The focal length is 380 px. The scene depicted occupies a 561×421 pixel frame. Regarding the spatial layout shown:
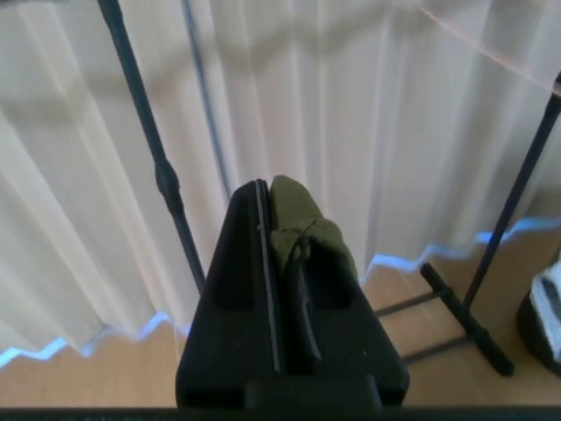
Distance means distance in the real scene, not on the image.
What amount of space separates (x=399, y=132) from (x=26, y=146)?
0.882 metres

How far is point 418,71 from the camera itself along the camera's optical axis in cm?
91.1

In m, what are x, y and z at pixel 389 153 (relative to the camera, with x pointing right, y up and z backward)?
(0.291, 0.154, -1.062)

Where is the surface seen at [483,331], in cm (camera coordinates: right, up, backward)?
(60.0, -36.2, -119.6)

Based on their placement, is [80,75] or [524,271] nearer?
[80,75]

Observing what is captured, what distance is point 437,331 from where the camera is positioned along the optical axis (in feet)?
4.046

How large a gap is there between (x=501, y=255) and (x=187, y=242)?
1.223 m

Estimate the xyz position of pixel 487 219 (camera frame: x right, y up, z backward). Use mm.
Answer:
(703, -30, -1373)

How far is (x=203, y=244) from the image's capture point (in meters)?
1.094

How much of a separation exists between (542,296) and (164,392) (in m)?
1.008

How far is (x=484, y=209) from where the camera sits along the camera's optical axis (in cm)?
132.4

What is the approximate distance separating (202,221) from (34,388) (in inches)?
31.98

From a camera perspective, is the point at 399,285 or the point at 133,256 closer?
the point at 133,256

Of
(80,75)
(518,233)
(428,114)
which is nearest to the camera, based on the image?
(80,75)

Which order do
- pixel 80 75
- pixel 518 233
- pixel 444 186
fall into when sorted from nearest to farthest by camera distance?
pixel 80 75, pixel 444 186, pixel 518 233

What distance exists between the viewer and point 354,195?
3.616 ft

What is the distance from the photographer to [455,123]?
1.011 metres

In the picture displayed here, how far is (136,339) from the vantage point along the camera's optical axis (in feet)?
4.104

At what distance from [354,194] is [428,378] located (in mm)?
570

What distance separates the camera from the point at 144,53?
27.72 inches

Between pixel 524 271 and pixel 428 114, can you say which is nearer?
pixel 428 114

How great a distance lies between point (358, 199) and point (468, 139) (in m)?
0.326

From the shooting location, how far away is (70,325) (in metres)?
1.150
